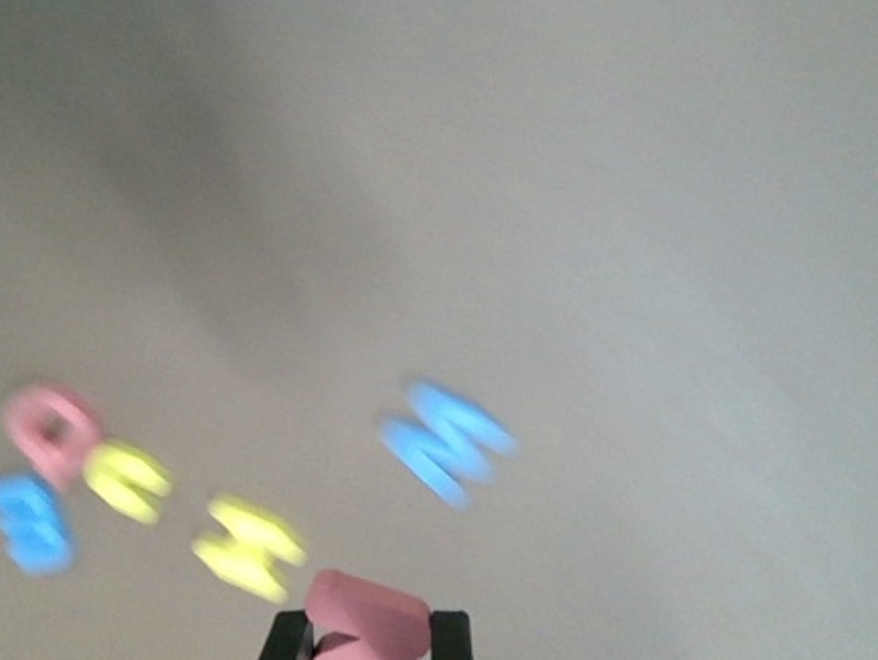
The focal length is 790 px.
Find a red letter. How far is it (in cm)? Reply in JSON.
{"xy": [363, 658], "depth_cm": 14.8}
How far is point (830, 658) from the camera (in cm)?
34.2
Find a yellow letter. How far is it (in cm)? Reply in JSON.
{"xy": [126, 482], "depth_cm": 32.0}
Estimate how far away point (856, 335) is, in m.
0.301
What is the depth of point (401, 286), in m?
0.299
